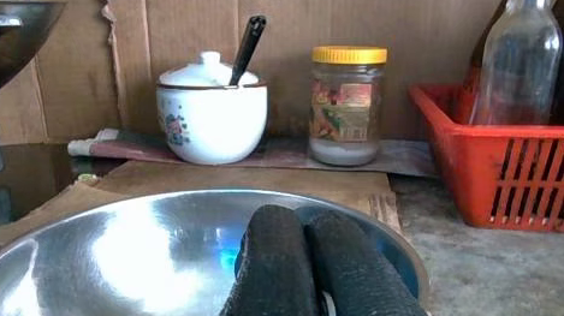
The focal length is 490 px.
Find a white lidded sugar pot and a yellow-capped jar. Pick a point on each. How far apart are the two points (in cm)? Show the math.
White lidded sugar pot: pixel (209, 108), depth ≈ 47.4 cm
Yellow-capped jar: pixel (346, 103), depth ≈ 47.4 cm
Gap in the image plane ≈ 13.3 cm
Depth gap = 47.4 − 47.4 = 0.0 cm
Distance = √(gap in the image plane² + depth gap²) = √(13.3² + 0.0²) = 13.3 cm
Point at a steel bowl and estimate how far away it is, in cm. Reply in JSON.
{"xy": [105, 311], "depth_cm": 19.9}
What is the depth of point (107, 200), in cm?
39.4
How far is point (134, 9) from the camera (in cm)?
57.7
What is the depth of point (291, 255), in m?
0.075
